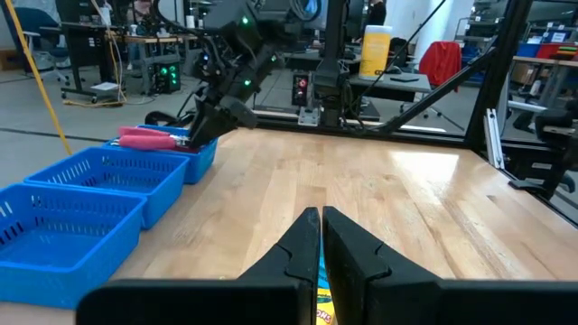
Prompt: Tell me the distance from the viewpoint to the spot at pixel [558, 229]. (Unit: inches) A rough figure will do. Just the number.
Response: 17

Prompt: How far from the camera would you say the spot at pixel [387, 129] is? (Unit: inches) A rough figure will do. Just the number.
Response: 29

Prompt: How far is the spot at pixel [387, 129] away from the spot at pixel [191, 132]? (Unit: inches) A rough figure will do. Just the number.
Response: 19

Prompt: If I'm looking through this camera, how far away is the spot at pixel [254, 181]? (Unit: inches) A rough figure will do. Just the number.
Response: 19

Prompt: What distance separates the spot at pixel [191, 132] from the camera? (Unit: inches) A rough figure will do. Just the number.
Response: 18

Prompt: Of the spot at pixel [9, 118] and the spot at pixel [458, 144], which has the smaller depth?
Response: spot at pixel [458, 144]

